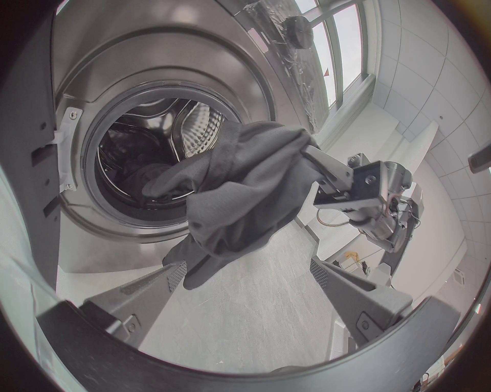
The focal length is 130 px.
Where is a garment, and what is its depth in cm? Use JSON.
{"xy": [251, 184], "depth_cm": 10.3}
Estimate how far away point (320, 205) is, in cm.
16.3
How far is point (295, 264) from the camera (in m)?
1.23
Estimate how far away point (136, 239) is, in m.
0.27
